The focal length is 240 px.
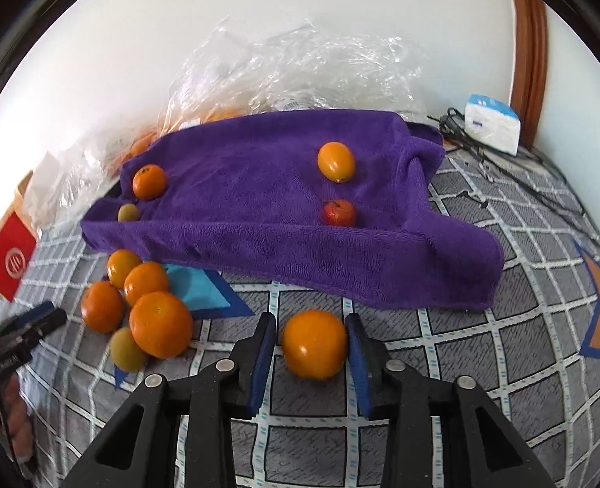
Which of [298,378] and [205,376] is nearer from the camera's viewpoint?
[205,376]

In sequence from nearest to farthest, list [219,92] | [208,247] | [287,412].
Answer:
1. [287,412]
2. [208,247]
3. [219,92]

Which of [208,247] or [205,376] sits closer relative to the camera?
[205,376]

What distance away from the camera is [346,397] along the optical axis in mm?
95

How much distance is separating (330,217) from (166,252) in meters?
0.12

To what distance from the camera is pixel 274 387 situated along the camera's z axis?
10.3 cm

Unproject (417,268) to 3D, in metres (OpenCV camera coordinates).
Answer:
(0.059, 0.012, 0.110)

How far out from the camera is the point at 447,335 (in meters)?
0.10

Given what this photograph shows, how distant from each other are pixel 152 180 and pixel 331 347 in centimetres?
24.3

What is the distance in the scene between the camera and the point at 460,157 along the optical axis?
0.22 m

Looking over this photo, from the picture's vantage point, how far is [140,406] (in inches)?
1.88

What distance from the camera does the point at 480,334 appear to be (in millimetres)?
98

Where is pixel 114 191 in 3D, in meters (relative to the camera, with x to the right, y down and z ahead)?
(-0.229, -0.068, 0.229)

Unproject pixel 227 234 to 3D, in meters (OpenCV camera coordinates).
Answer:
(-0.041, -0.006, 0.133)

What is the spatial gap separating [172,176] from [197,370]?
238 mm

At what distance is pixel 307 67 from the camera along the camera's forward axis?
29.5 cm

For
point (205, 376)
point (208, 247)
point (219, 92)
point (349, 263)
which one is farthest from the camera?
point (219, 92)

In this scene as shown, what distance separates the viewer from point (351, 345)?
0.10 metres

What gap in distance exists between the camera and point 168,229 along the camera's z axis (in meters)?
0.14

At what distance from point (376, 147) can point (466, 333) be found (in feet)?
0.66

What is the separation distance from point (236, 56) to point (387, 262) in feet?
1.30

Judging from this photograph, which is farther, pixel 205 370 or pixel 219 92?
pixel 219 92

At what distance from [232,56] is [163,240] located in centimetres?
34.0
